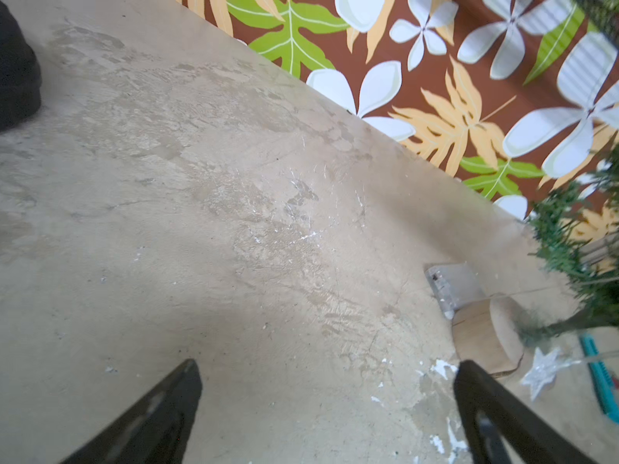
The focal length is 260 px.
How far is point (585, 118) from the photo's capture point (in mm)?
436

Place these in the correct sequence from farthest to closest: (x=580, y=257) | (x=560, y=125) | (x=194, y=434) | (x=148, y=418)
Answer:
(x=560, y=125), (x=580, y=257), (x=194, y=434), (x=148, y=418)

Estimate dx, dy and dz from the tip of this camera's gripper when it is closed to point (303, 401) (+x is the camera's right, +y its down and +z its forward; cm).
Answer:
(-1.1, 6.4, 9.3)

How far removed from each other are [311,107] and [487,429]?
42.7cm

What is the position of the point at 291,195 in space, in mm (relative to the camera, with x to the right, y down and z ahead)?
(-19, -38, 294)

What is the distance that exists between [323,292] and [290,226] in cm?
7.2

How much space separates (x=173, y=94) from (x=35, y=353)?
25.1cm

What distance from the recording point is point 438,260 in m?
0.353

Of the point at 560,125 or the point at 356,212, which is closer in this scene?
the point at 356,212

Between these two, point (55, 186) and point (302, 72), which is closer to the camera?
point (55, 186)

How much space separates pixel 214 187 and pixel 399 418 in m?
0.249

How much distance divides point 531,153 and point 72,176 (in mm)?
705

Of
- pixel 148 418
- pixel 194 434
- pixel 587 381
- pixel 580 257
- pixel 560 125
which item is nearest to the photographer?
pixel 148 418

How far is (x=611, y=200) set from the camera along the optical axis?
0.199 metres

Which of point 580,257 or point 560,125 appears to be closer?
point 580,257

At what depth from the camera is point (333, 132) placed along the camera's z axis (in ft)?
1.349

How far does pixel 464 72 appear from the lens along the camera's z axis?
1.376 feet

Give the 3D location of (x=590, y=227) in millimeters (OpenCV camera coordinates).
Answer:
(715, -12, 605)

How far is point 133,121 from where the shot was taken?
0.254 meters

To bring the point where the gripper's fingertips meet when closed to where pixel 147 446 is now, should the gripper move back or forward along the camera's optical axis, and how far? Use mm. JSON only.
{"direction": "back", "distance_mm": 23}

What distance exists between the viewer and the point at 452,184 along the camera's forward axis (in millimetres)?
517

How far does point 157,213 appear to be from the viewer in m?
0.217

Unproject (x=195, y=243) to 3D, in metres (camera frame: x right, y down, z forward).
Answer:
(-0.090, 0.008, 0.216)

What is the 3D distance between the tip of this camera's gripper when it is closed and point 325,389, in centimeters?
12.1

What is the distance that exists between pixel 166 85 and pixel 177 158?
0.346 feet

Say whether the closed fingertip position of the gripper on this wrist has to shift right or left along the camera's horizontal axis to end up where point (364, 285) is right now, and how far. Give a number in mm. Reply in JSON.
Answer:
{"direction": "right", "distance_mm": 51}

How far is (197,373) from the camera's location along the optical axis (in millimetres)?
99
